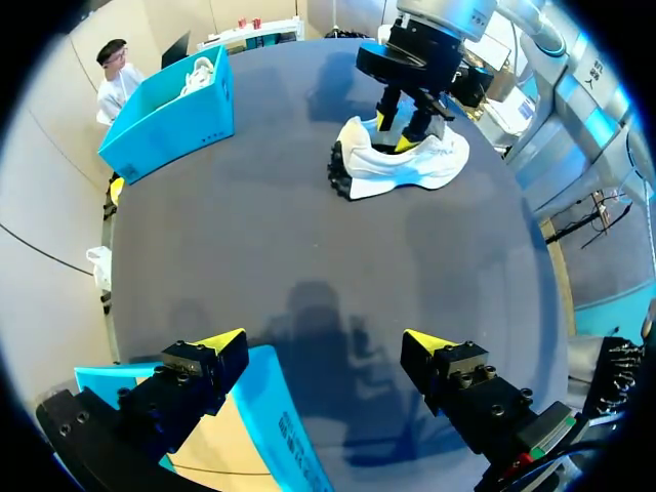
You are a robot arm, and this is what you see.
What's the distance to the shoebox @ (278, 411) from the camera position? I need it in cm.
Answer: roughly 17.8 cm
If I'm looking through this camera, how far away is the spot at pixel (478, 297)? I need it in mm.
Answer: roughly 291 mm
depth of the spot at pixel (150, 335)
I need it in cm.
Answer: roughly 25.5 cm
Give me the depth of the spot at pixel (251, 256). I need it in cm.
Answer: roughly 30.4 cm
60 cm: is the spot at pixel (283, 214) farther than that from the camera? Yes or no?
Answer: no
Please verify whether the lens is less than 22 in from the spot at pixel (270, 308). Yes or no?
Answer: yes
